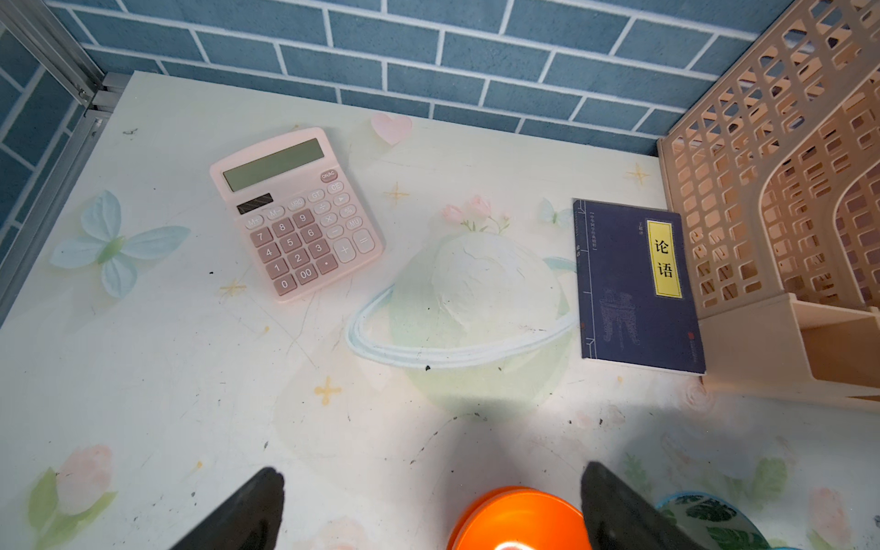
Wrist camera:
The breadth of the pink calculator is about one hundred sixteen millimetres.
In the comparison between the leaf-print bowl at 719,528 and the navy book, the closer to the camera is the leaf-print bowl.
